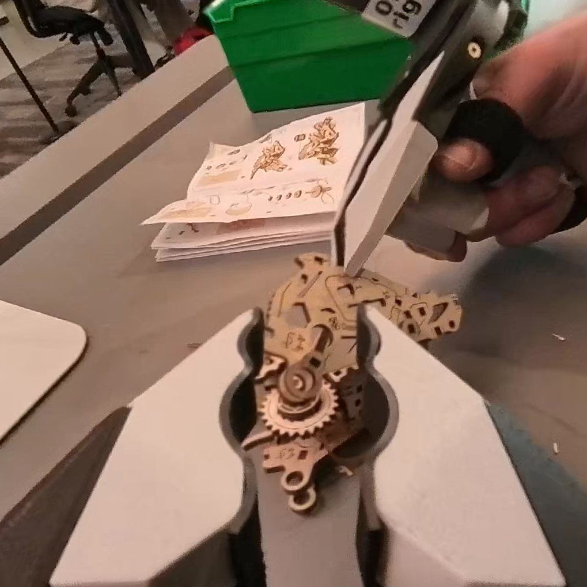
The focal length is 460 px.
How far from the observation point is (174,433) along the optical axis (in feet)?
0.278

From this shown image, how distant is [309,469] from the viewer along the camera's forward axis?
19.5 cm

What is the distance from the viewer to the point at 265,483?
0.213m

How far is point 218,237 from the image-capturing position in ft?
1.222

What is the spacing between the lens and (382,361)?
0.105 m

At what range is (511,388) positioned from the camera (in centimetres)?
21.8

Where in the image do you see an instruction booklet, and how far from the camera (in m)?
(265, 190), 0.392 m

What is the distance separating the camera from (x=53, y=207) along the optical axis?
0.517 metres

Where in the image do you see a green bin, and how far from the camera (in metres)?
(295, 47), 0.498 metres

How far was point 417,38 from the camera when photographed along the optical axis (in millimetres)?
278

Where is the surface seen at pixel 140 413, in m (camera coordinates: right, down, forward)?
(-0.030, 0.025, 0.090)

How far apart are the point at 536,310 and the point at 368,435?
0.119 metres

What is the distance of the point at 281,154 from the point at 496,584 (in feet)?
1.411

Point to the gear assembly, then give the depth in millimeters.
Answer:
(295, 406), 170 millimeters

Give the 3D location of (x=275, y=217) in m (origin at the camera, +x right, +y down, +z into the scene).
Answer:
(-0.012, -0.051, 0.351)
